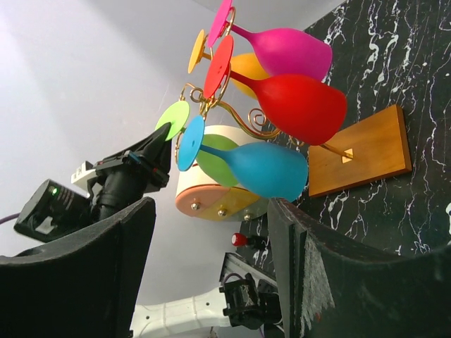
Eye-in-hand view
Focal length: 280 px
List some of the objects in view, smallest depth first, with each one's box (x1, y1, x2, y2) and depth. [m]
- blue wine glass: [200, 142, 308, 201]; 0.365 m
- pink wine glass: [207, 0, 333, 81]; 0.387 m
- yellow wine glass: [188, 30, 269, 99]; 0.481 m
- dark bottle: [232, 233, 271, 251]; 0.751 m

